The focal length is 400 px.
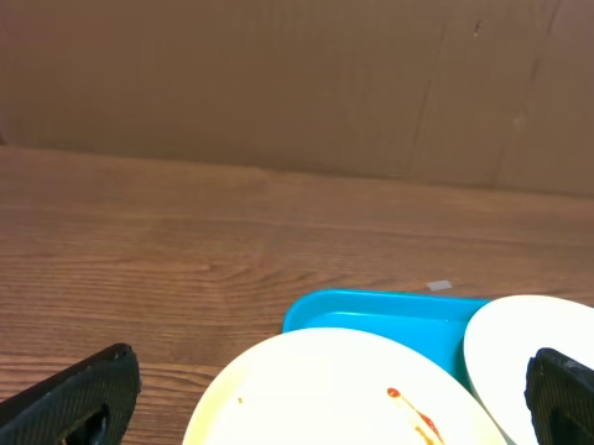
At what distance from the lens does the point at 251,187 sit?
0.561 meters

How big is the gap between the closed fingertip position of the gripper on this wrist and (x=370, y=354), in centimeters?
20.1

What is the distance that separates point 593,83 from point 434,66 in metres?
0.231

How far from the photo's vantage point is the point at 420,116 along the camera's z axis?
1.869 feet

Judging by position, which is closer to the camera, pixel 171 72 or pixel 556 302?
pixel 556 302

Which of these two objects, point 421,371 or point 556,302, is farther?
point 556,302

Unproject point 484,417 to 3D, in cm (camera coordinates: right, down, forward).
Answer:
(11.8, 12.3, 24.1)

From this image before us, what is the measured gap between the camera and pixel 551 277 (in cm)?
42.1

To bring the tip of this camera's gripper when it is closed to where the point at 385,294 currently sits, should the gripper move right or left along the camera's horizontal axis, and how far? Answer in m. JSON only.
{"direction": "right", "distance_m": 0.071}

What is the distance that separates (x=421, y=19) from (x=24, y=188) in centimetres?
53.6

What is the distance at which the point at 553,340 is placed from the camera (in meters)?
0.327

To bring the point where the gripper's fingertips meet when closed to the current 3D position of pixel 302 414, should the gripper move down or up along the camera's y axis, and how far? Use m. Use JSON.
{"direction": "down", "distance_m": 0.090}

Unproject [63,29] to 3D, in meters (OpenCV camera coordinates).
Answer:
(-0.306, -0.256, 0.557)

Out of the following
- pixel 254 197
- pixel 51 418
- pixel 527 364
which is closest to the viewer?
pixel 51 418

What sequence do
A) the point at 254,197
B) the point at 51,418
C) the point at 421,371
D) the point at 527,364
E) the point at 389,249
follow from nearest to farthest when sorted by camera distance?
the point at 51,418 < the point at 421,371 < the point at 527,364 < the point at 389,249 < the point at 254,197

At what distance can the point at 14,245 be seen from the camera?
0.414 meters

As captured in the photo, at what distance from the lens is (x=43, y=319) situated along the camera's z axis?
13.10 inches

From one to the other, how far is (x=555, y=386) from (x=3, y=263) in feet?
1.462

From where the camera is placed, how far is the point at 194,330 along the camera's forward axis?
1.085 feet

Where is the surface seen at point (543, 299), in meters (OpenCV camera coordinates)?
(0.221, 0.069, 0.339)

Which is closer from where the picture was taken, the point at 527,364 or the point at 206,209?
the point at 527,364

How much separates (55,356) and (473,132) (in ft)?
1.849

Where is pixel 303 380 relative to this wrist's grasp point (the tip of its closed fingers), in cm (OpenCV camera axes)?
(-0.3, 7.3, 17.7)

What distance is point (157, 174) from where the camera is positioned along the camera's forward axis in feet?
1.881

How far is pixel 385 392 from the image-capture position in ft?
0.890
